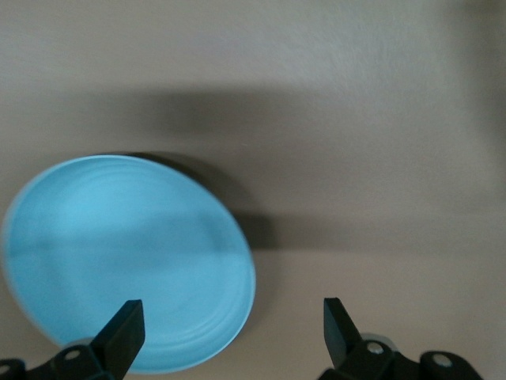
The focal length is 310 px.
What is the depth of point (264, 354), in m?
0.288
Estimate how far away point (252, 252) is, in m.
0.253
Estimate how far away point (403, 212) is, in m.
0.234
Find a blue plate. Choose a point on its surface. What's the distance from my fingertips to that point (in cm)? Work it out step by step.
Where the fingertips would meet: at (234, 302), depth ≈ 16.4 cm
Blue plate: at (104, 231), depth ≈ 25.3 cm
Ahead = object depth − fingertip depth = 25.3 − 16.4 = 8.9 cm
Right of the fingertips ≈ -11.4 cm
Down from the fingertips ≈ -2.6 cm
Total distance = √(ahead² + right² + down²) = √(8.9² + (-11.4)² + (-2.6)²) = 14.7 cm
